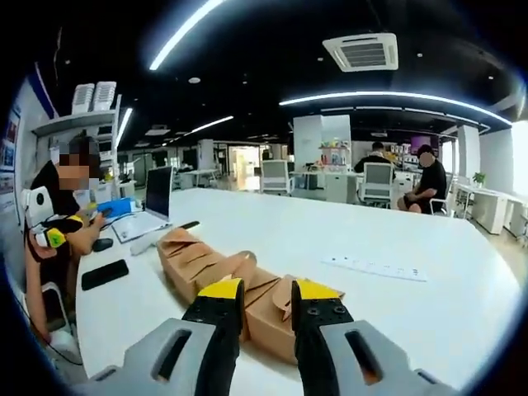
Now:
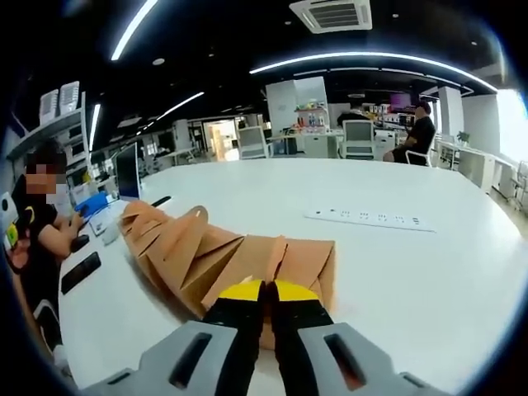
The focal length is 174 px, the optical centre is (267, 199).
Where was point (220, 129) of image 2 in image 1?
[244, 154]
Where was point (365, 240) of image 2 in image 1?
[369, 286]
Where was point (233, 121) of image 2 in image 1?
[258, 149]
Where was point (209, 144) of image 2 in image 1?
[232, 168]
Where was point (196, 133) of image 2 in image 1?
[221, 155]
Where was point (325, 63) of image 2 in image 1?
[352, 101]
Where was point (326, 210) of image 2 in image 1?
[340, 258]
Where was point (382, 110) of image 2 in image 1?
[403, 150]
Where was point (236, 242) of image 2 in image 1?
[274, 282]
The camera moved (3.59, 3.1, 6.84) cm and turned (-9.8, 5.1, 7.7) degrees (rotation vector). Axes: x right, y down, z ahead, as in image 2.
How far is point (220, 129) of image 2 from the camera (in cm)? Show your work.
Match in image 1: (244, 154)
Lens distortion: too large to triangulate
Estimated depth ≈ 515.8 cm
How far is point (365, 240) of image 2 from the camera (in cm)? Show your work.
Match in image 1: (369, 286)
Lens distortion: too large to triangulate
Estimated depth ≈ 26.2 cm
